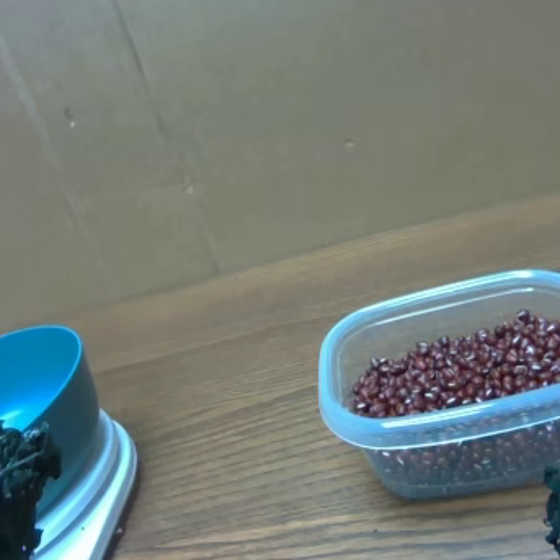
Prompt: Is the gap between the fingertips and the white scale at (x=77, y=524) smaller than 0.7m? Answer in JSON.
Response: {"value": true}

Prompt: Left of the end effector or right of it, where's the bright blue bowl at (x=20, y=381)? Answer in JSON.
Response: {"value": "left"}

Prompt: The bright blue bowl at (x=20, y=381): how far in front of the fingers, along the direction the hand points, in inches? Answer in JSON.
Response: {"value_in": 10.2}

